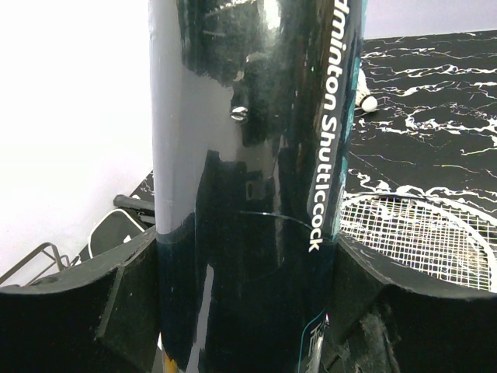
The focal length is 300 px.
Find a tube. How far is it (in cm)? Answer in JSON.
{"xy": [254, 77], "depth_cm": 7.2}
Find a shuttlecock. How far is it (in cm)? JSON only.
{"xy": [365, 100], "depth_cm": 54.1}
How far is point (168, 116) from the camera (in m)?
0.083
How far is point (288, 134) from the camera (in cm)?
7.7
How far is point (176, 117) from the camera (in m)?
0.081
